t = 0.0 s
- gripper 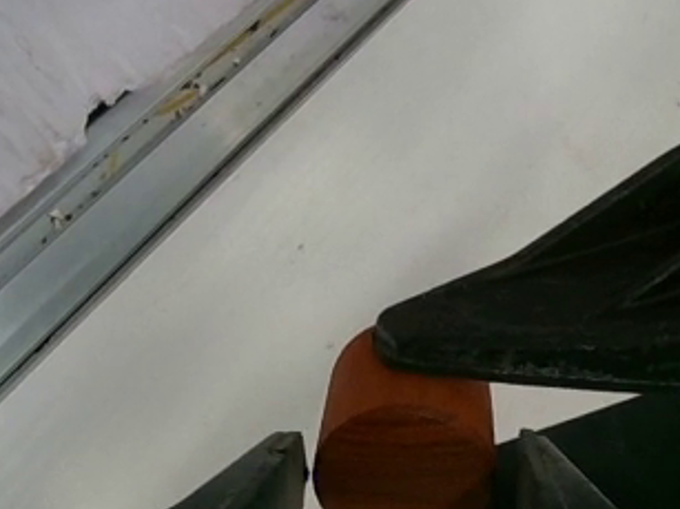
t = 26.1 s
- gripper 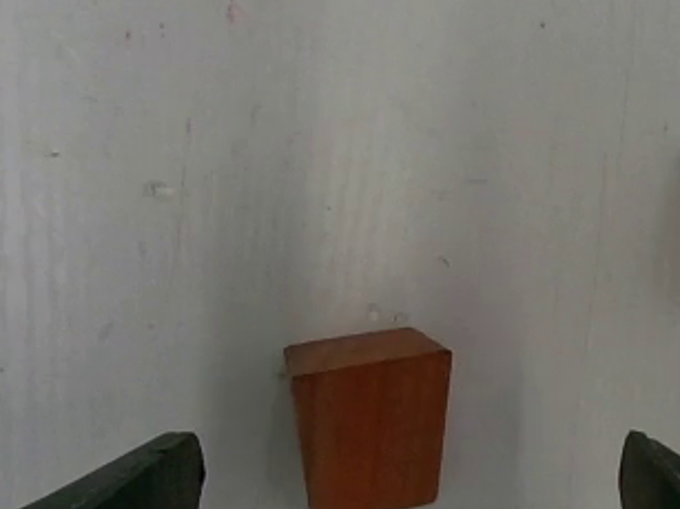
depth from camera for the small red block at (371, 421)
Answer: Roughly 17 centimetres from the viewpoint.
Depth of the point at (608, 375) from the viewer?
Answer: Approximately 20 centimetres.
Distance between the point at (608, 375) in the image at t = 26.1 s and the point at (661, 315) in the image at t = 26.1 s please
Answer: Around 2 centimetres.
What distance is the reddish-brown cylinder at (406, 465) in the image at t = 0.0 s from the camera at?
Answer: It's 13 centimetres away.
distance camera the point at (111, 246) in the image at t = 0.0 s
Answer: About 30 centimetres from the camera.
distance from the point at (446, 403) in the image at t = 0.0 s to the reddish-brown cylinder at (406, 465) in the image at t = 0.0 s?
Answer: My estimate is 1 centimetre.
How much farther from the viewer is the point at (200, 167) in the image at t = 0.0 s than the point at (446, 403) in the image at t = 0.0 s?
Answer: I'd say 19 centimetres.
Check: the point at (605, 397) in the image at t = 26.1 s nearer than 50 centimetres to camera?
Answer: yes
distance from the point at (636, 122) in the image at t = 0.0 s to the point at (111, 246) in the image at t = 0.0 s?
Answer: Best guess: 27 centimetres.
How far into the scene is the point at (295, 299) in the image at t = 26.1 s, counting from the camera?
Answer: Around 19 centimetres.
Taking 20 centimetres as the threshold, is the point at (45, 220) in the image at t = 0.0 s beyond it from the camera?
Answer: yes
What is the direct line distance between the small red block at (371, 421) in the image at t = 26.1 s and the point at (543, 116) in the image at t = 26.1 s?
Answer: That's roughly 8 centimetres.
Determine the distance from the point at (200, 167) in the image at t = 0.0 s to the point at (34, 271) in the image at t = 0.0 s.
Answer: It comes to 7 centimetres.
